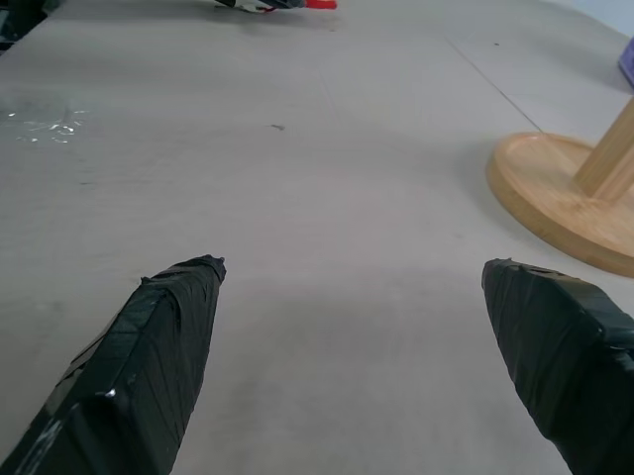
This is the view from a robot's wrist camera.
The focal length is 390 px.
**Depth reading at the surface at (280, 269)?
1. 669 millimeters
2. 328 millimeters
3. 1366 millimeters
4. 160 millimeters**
4.

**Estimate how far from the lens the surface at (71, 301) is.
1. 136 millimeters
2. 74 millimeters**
1.

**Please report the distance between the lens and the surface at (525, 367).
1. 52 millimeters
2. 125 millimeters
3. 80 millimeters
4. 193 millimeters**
3.

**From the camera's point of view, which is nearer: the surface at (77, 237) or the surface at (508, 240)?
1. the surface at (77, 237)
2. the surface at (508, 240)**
1.

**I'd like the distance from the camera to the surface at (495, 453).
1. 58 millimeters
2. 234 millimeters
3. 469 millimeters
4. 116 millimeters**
4.

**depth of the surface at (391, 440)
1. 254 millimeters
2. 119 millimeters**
2.

